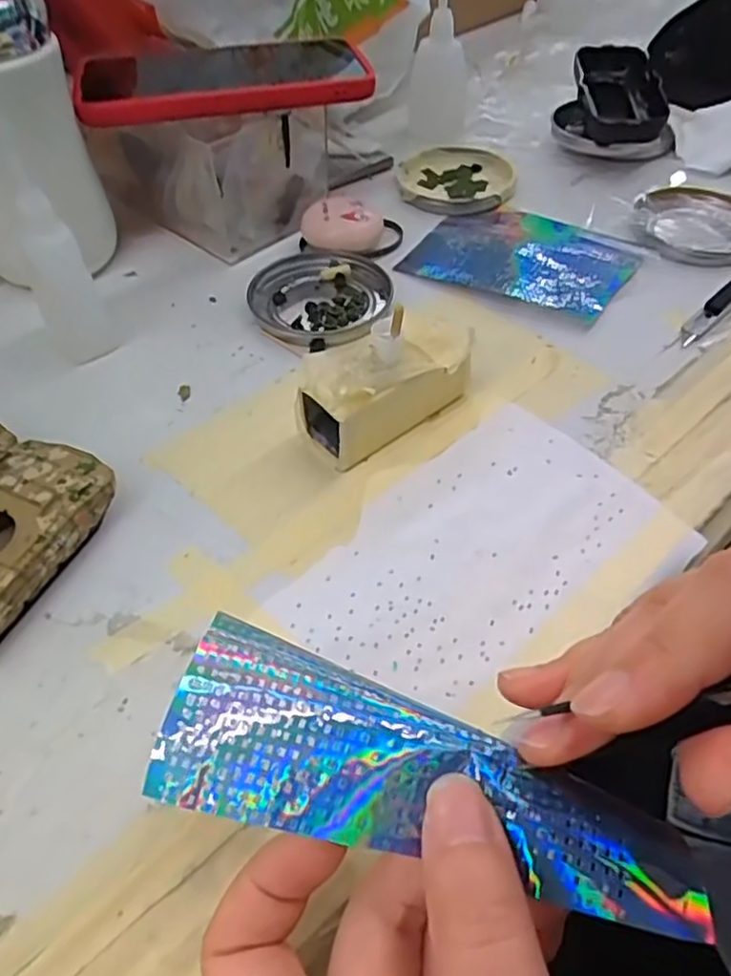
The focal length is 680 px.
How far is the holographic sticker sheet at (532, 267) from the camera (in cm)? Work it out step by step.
Edges: (428, 232), (623, 286)
True size ≈ 12.3 cm
Size in the image = √((623 - 428)² + (286 - 232)²) = 202 px
Distance from the camera = focal length · true size / size in the image = 680 · 12.3 / 202 = 41.4 cm
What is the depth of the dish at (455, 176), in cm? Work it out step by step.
Edges: (396, 180), (515, 180)
True size ≈ 8.2 cm
Size in the image = 515 - 396 = 119 px
Distance from the camera = focal length · true size / size in the image = 680 · 8.2 / 119 = 46.9 cm
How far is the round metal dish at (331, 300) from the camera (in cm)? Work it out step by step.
Edges: (246, 300), (393, 300)
True size ≈ 8.3 cm
Size in the image = 393 - 246 = 147 px
Distance from the camera = focal length · true size / size in the image = 680 · 8.3 / 147 = 38.4 cm
